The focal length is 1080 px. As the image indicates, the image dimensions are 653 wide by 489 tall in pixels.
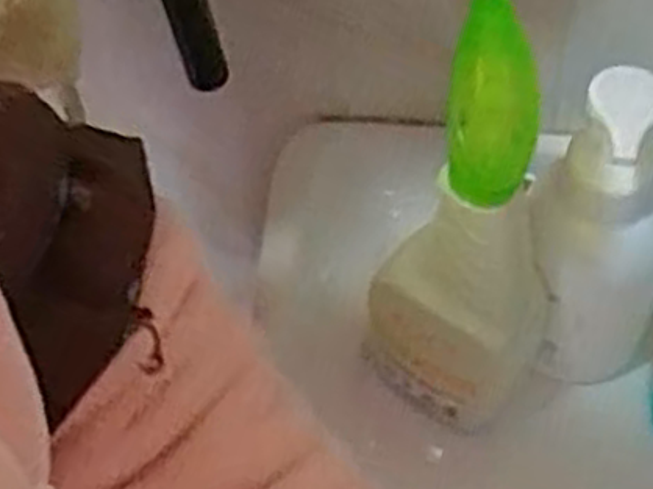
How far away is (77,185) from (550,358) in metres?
0.354

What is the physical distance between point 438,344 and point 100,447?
0.888 feet

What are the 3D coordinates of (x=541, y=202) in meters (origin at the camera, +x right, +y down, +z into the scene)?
(0.103, -0.020, 0.510)

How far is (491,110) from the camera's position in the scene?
420mm

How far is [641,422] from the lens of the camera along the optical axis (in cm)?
60.4

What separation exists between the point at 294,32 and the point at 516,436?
10.27 inches

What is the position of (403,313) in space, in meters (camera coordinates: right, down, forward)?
(0.039, 0.034, 0.538)

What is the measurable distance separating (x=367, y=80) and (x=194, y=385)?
370 mm

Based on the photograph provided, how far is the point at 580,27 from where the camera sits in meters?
0.579

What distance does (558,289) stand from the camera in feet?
1.759

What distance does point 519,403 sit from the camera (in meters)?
0.594

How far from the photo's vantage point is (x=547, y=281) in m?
0.536

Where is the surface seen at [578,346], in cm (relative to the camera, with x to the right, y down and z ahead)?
(13.9, 5.6, 58.3)

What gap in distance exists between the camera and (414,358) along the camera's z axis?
56.2 cm

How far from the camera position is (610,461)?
1.991ft

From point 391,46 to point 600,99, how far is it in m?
0.178

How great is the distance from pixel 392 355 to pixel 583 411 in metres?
0.120

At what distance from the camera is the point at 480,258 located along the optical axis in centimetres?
47.6
